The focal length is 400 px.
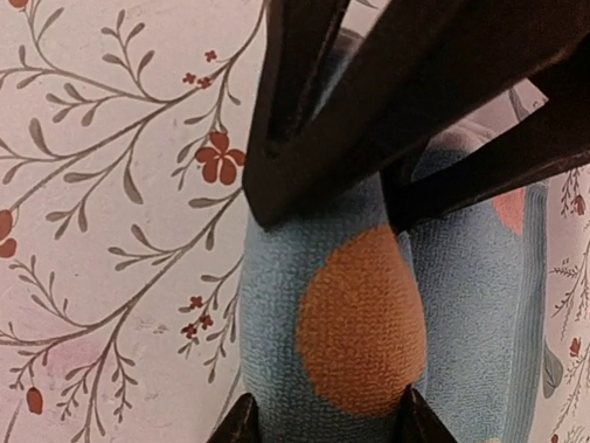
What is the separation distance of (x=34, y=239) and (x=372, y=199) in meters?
0.092

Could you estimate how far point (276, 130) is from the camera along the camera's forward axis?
79 mm

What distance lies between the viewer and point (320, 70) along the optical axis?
7.6cm

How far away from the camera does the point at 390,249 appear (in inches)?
3.34

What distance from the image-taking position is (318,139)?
64 millimetres

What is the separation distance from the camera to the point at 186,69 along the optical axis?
11.5 cm

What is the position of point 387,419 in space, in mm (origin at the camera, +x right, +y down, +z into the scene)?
(20, 44, 79)

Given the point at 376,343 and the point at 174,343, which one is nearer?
the point at 376,343

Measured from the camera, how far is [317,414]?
7.7 cm

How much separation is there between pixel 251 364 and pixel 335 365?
1.9cm

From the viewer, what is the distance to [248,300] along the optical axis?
8.6 centimetres

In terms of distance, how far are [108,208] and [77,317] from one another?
0.032 meters

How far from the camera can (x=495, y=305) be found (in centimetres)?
12.7

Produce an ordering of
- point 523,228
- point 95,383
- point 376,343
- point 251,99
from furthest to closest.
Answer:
point 523,228 → point 251,99 → point 95,383 → point 376,343

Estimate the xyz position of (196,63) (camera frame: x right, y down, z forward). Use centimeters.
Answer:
(-3.1, -4.9, 11.6)

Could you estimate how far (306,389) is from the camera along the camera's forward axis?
7.8 centimetres

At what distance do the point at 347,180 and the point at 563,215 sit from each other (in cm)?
16.4

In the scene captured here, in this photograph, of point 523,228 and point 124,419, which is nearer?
point 124,419

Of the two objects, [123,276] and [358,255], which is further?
[123,276]

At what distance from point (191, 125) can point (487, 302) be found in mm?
113

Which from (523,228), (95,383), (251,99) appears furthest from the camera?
(523,228)

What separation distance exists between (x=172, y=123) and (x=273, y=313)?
0.066 m

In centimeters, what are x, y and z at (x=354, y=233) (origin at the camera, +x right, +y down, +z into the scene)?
(1.2, 0.2, 8.1)
